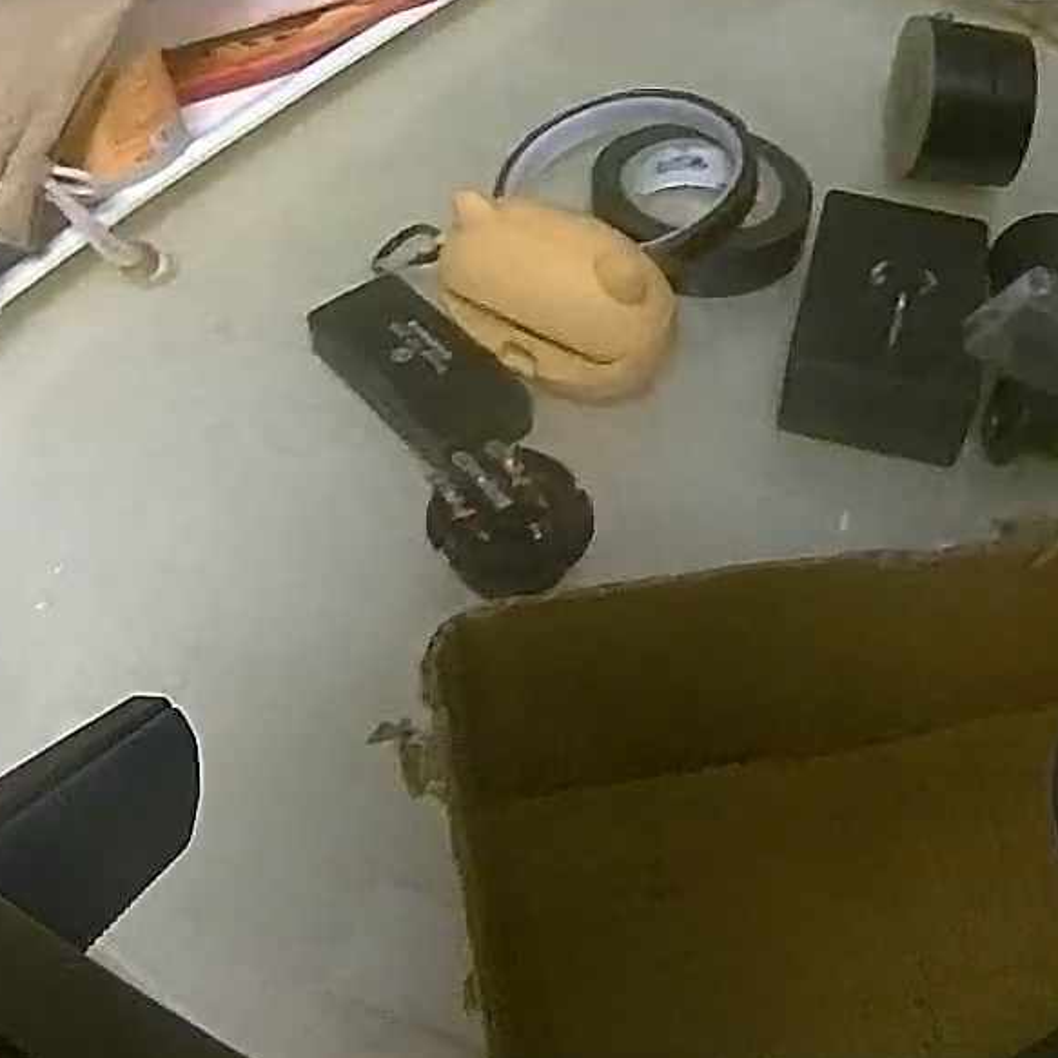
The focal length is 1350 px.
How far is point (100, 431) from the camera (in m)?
0.370
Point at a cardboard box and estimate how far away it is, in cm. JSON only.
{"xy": [746, 812], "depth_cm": 29.1}
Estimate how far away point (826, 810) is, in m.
0.293
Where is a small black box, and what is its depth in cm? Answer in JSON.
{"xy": [877, 369], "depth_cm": 36.2}
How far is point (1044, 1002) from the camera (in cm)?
26.3
